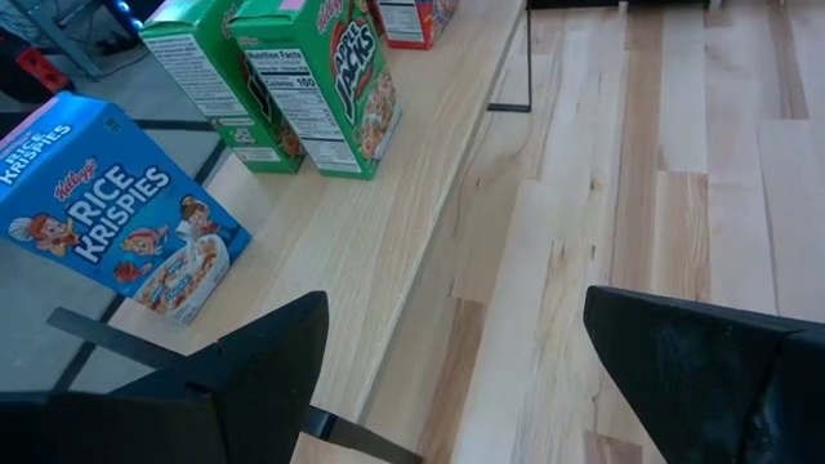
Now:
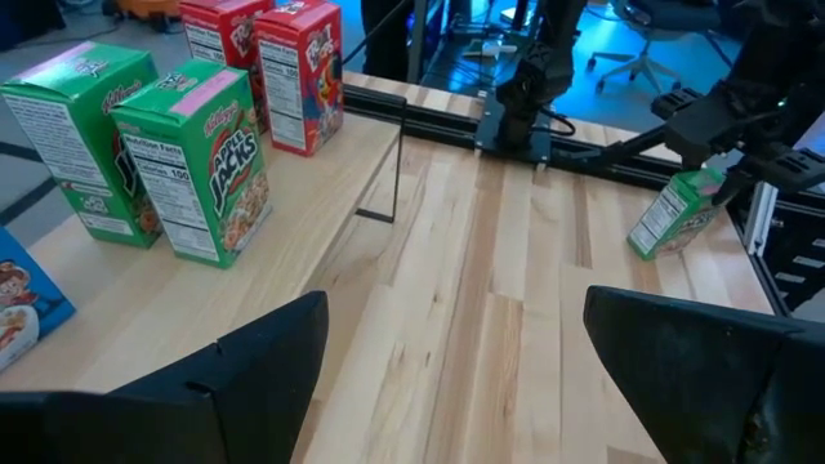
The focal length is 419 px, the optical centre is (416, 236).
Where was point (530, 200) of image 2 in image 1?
[703, 48]
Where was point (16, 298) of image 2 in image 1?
[203, 228]
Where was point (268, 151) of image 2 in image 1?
[387, 50]
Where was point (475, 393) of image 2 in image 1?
[655, 284]
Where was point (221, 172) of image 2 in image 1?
[344, 73]
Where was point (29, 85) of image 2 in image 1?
[160, 23]
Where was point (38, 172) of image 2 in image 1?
[210, 138]
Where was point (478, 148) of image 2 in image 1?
[624, 2]
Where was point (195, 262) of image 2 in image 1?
[339, 177]
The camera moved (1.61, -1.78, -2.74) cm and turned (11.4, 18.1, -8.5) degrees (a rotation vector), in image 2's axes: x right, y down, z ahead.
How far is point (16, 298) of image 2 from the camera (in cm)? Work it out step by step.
In image 1: (203, 228)
Lens distortion: small
Without the rotation = (203, 228) rotated by (-11.4, -18.1, 8.5) degrees = (-9, 269)
Parallax in y = 269 - 298 = -29 px
Pixels from centre = 269 - 236 = 33 px
Depth = (focal length · move down - pixels from centre · move ahead) / parallax = (419 · (-1.78) - 33 · (-2.74)) / (-29) = (-745.82 - (-90.42)) / (-29) = -655.4 / (-29) = 22.6 cm
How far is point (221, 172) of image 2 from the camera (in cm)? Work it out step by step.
In image 1: (344, 73)
Lens distortion: small
Without the rotation = (344, 73) rotated by (-11.4, -18.1, 8.5) degrees = (225, 133)
Parallax in y = 133 - 172 = -39 px
Pixels from centre = 133 - 236 = -103 px
Depth = (focal length · move down - pixels from centre · move ahead) / parallax = (419 · (-1.78) - (-103) · (-2.74)) / (-39) = (-745.82 - 282.22) / (-39) = -1028.04 / (-39) = 26.4 cm
